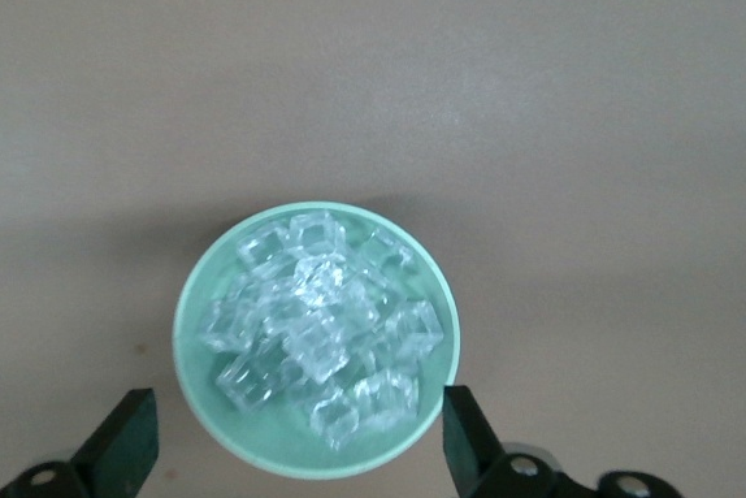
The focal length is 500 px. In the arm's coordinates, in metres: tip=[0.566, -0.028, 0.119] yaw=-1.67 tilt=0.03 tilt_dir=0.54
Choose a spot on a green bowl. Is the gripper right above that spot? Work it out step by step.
Green bowl: at (273, 440)
Where the gripper would land: (313, 318)
Gap right in the picture ≈ -0.021 m
Gap up in the picture ≈ -0.063 m
Picture right, in the arm's axes = (cos(yaw), sin(yaw)) = (cos(-1.67), sin(-1.67)) = (-0.099, -0.995)
Picture up, in the arm's axes = (-sin(yaw), cos(yaw)) = (0.995, -0.099)
Move = gap right × picture right + gap up × picture up = -0.021 × (-0.099, -0.995) + (-0.063) × (0.995, -0.099) = (-0.061, 0.027) m
Goal = tip + move = (0.566, -0.028) + (-0.061, 0.027) = (0.505, -0.001) m
Distance to move = √((-0.061)² + 0.027²) = 0.067 m
Lined up (within 0.02 m)? 0.067 ≥ 0.02, so no
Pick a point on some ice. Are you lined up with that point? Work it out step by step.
Ice: at (386, 398)
Where the gripper would land: (313, 318)
Gap right in the picture ≈ 0.036 m
Gap up in the picture ≈ -0.042 m
Picture right, in the arm's axes = (cos(yaw), sin(yaw)) = (cos(-1.67), sin(-1.67)) = (-0.099, -0.995)
Picture up, in the arm's axes = (-sin(yaw), cos(yaw)) = (0.995, -0.099)
Move = gap right × picture right + gap up × picture up = 0.036 × (-0.099, -0.995) + (-0.042) × (0.995, -0.099) = (-0.045, -0.032) m
Goal = tip + move = (0.566, -0.028) + (-0.045, -0.032) = (0.521, -0.060) m
Distance to move = √((-0.045)² + (-0.032)²) = 0.055 m
Lined up (within 0.02 m)? 0.055 ≥ 0.02, so no
